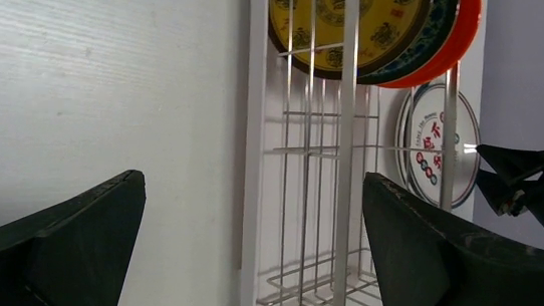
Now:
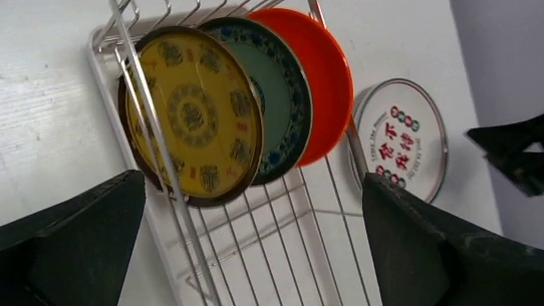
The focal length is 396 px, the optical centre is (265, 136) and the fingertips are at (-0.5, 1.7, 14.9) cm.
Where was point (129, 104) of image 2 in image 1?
out of view
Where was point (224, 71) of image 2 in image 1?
out of view
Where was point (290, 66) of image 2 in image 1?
out of view
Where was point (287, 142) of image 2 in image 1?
[411, 53]
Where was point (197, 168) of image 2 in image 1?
[326, 45]
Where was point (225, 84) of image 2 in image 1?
out of view
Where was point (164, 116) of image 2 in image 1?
out of view
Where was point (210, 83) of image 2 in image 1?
out of view
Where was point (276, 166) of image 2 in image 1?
[392, 70]
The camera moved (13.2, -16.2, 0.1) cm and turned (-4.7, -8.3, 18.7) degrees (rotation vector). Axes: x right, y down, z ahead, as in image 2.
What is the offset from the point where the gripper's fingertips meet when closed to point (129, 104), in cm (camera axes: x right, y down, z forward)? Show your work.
Same point in image 1: out of view, so can't triangulate
Depth ≈ 35.2 cm
Right of the camera = (x − centre x) × depth / focal length = (129 − 265) × 35.2 / 396 = -12.1 cm
Down from the camera = (y − centre y) × depth / focal length = (104 − 136) × 35.2 / 396 = -2.8 cm
From the fingertips = (right, down, depth) − fingertips = (-12.1, -2.8, 35.2) − (-0.5, 1.7, 14.9) = (-11.6, -4.5, 20.3) cm
Between the fingers? no
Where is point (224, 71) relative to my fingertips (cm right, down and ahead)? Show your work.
Same point in image 1: out of view, so can't triangulate
Depth ≈ 29.7 cm
Right of the camera = (x − centre x) × depth / focal length = (224 − 265) × 29.7 / 396 = -3.1 cm
Down from the camera = (y − centre y) × depth / focal length = (71 − 136) × 29.7 / 396 = -4.9 cm
From the fingertips = (right, down, depth) − fingertips = (-3.1, -4.9, 29.7) − (-0.5, 1.7, 14.9) = (-2.6, -6.6, 14.8) cm
Between the fingers? no
